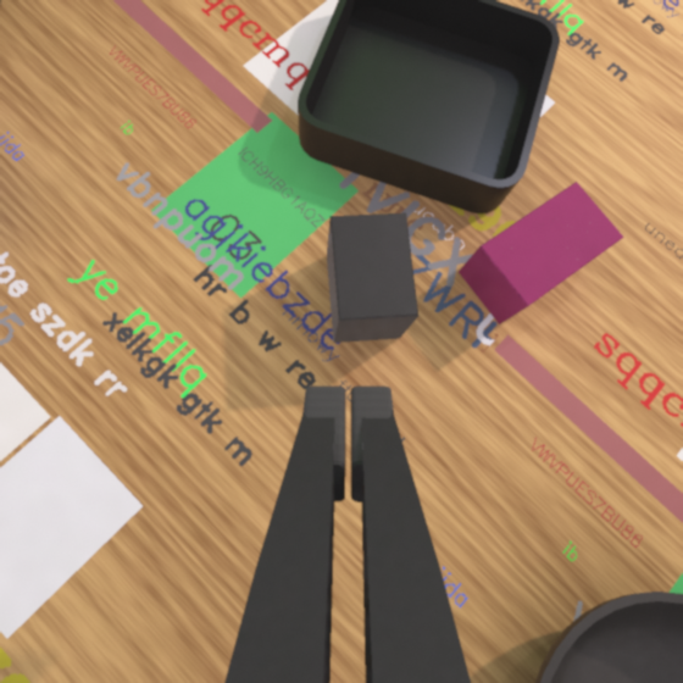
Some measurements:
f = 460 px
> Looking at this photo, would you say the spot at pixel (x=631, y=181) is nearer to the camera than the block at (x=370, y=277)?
no
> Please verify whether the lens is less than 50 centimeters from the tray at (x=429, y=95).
yes
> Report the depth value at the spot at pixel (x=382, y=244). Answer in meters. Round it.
roughly 0.17 meters
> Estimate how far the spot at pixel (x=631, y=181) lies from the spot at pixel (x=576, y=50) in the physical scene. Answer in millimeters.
roughly 76 millimeters
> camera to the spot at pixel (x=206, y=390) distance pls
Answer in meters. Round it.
roughly 0.19 meters
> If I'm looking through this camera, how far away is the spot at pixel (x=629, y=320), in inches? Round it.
roughly 8 inches
